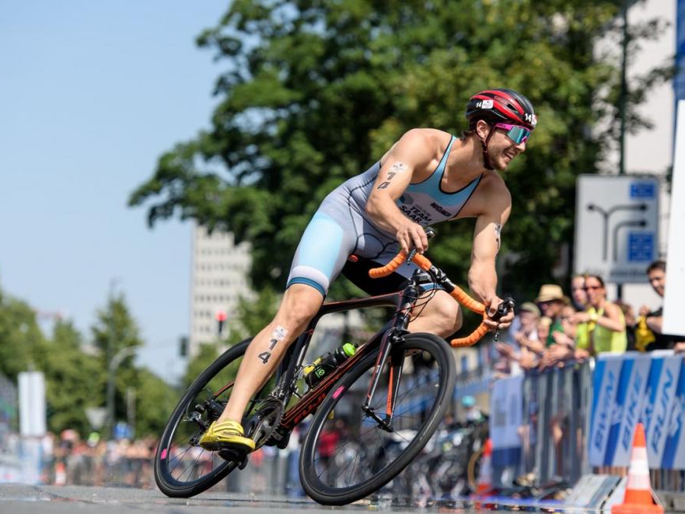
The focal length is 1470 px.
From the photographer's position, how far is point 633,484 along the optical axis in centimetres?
874

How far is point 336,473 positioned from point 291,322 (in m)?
0.79

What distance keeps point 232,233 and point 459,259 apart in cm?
654

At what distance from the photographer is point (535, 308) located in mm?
15635

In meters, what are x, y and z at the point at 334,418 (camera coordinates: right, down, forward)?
(-0.04, 0.81, 7.29)

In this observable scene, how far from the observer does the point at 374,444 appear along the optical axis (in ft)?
23.7

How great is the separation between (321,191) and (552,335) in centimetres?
2012

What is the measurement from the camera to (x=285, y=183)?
115ft

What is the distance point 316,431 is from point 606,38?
2706 centimetres

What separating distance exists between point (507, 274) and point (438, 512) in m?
27.7

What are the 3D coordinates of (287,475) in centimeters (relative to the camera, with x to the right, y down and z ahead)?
(-100, 396, 2654)

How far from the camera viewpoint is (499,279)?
1394 inches

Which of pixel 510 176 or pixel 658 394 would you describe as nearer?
pixel 658 394

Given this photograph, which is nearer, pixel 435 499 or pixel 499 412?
pixel 435 499

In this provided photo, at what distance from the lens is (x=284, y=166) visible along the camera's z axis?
35.6 metres

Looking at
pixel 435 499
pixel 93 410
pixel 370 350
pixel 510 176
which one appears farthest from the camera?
pixel 93 410

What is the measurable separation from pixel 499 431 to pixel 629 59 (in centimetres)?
1940

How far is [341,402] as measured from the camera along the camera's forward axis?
24.3 ft

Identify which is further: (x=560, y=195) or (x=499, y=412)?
(x=560, y=195)

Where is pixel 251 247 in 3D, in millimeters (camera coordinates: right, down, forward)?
(-2292, -235, 36889)

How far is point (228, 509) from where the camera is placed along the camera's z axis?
6.20 metres

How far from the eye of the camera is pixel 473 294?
7252 mm

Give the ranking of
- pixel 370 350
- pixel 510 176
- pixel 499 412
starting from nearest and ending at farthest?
pixel 370 350
pixel 499 412
pixel 510 176
